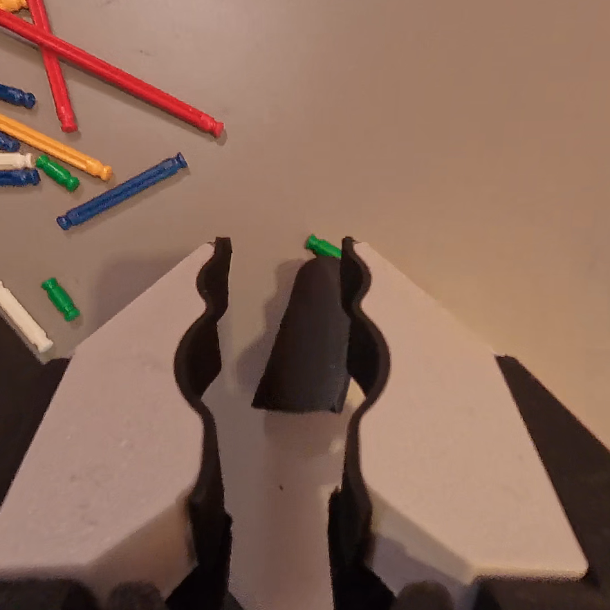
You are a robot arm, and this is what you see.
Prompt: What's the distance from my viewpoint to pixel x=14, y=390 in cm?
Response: 19.7

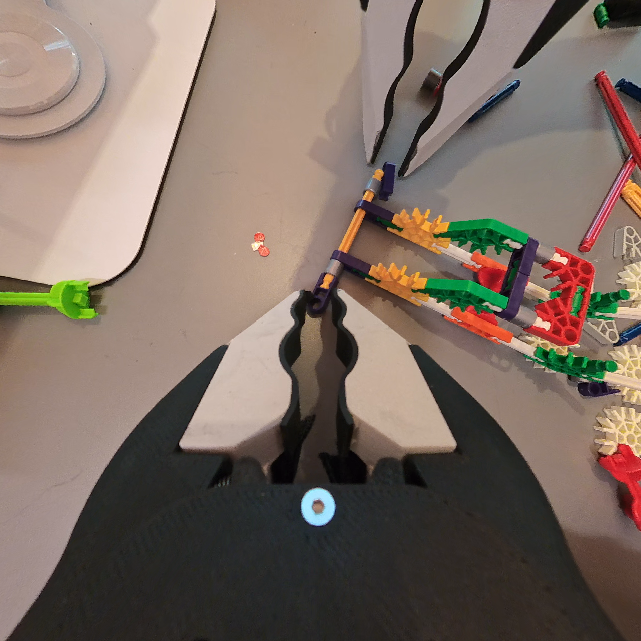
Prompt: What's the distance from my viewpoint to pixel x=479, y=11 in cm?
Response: 21.4

